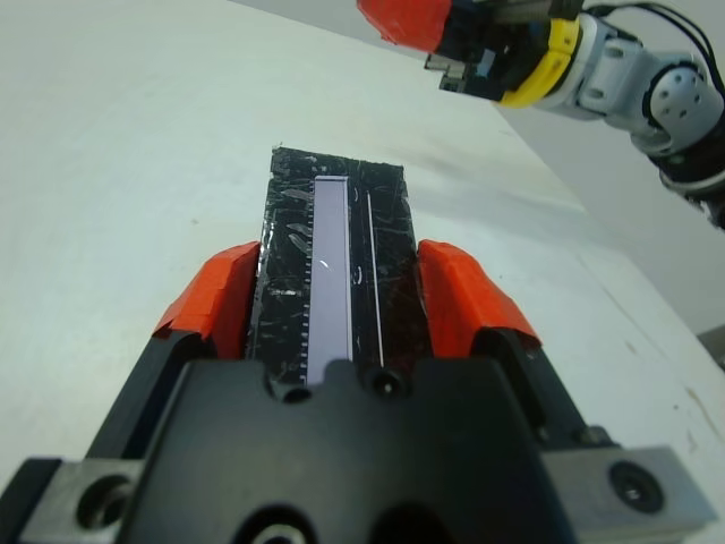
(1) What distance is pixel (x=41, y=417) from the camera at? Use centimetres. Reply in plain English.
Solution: The camera sees pixel (x=41, y=417) at a depth of 10.6 centimetres.
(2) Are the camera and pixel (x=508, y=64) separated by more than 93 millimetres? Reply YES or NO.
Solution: YES
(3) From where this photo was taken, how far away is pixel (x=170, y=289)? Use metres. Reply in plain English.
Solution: Looking through the camera, pixel (x=170, y=289) is about 0.151 metres away.
